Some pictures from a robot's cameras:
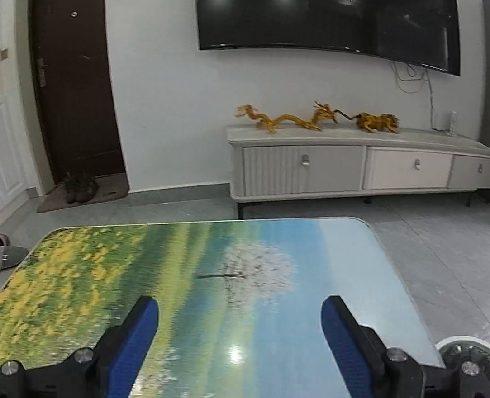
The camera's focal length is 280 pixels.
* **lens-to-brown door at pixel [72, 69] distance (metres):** 1.7
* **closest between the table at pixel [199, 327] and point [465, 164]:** table at pixel [199, 327]
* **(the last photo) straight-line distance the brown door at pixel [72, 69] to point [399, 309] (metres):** 2.4
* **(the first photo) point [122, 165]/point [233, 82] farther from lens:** point [122, 165]
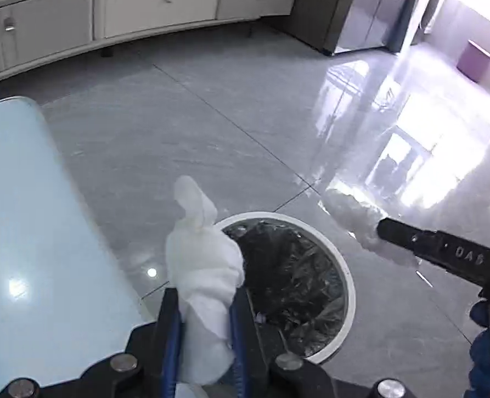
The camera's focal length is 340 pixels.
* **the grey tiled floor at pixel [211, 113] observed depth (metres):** 1.1
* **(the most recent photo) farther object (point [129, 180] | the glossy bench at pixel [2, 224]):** point [129, 180]
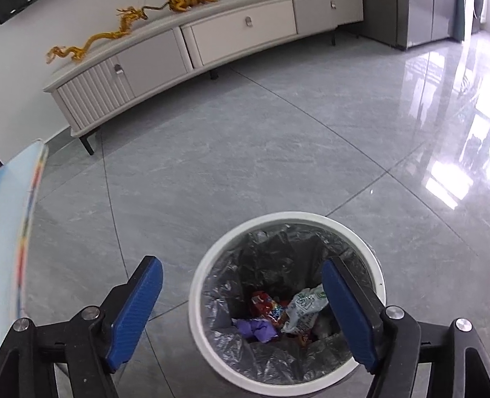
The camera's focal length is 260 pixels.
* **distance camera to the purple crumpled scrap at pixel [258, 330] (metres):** 0.4
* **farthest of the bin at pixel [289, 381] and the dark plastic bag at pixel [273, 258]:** dark plastic bag
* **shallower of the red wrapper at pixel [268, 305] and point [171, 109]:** red wrapper at pixel [268, 305]
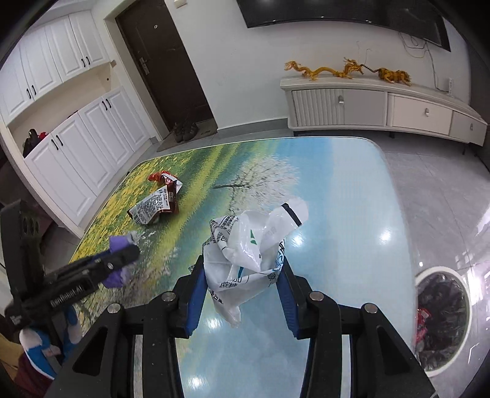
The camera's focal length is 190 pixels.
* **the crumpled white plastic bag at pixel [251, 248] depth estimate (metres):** 0.1
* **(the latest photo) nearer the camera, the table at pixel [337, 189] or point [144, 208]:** table at pixel [337, 189]
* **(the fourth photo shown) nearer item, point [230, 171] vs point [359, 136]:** point [230, 171]
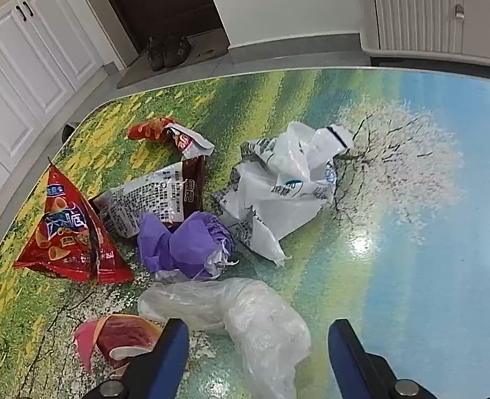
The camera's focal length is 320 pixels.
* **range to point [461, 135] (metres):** 0.2
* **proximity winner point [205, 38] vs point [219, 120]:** point [219, 120]
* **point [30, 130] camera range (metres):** 1.5
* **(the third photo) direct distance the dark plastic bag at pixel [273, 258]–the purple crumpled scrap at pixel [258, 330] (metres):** 0.1
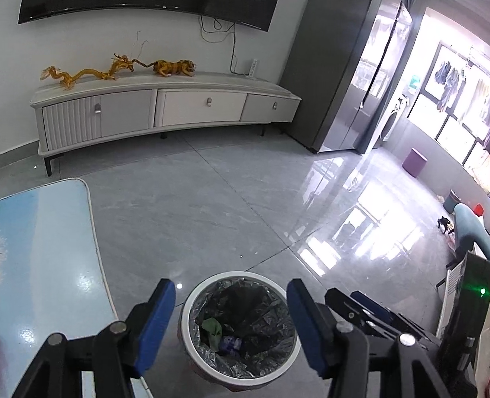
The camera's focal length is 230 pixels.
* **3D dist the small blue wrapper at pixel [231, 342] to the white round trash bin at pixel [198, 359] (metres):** 0.2
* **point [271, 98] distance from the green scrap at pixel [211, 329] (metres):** 1.5
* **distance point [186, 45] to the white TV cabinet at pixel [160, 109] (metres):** 0.5
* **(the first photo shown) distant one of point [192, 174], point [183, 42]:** point [192, 174]
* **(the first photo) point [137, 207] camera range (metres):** 1.5
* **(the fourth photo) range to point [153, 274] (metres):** 0.2
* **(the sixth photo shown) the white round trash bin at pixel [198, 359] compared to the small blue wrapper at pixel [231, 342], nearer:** white round trash bin
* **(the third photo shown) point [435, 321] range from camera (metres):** 0.4
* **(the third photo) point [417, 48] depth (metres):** 1.3
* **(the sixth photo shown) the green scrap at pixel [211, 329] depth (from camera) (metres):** 0.5
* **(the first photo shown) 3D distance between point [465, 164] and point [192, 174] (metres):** 1.6
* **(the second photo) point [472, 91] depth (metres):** 2.5
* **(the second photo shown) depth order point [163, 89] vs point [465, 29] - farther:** point [465, 29]
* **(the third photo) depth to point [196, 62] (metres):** 1.1
